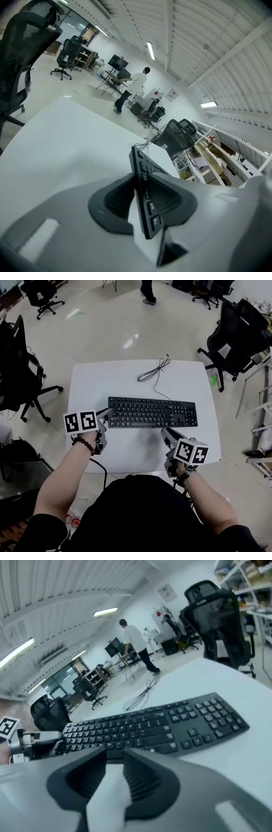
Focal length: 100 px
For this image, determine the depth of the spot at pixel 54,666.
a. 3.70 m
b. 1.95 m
a.
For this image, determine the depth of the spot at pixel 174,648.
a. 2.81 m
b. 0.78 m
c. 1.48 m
a.
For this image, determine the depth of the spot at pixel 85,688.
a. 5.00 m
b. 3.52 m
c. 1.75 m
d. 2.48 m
d.
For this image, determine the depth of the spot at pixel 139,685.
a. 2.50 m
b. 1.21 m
a.
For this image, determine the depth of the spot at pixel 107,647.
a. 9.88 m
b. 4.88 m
b.
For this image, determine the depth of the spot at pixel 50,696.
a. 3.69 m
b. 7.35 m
a.
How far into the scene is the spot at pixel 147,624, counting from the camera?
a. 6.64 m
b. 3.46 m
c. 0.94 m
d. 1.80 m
b.
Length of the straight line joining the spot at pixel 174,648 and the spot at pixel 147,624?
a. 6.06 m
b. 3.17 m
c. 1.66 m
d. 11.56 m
c.
